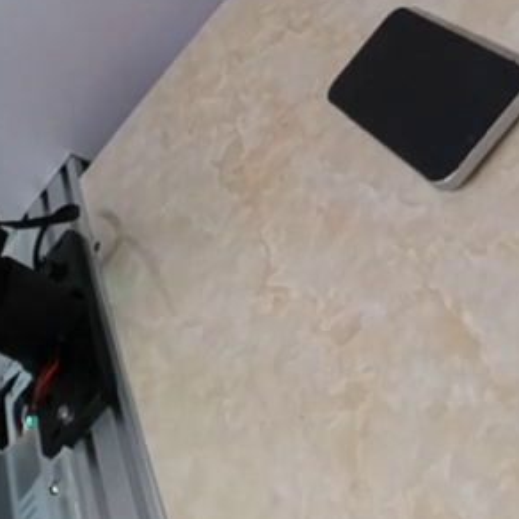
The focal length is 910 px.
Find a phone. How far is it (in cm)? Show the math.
Location: (429, 89)
Edges: (387, 148), (477, 36)
Size in pixels = sqrt((477 - 387)^2 + (148 - 36)^2) = 144 px
Actual size ≈ 7.3 cm
Distance = focal length * actual size / size in pixels = 910 * 7.3 / 144 = 46.1 cm
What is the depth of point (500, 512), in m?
0.326
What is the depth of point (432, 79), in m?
0.459
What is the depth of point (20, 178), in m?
0.785
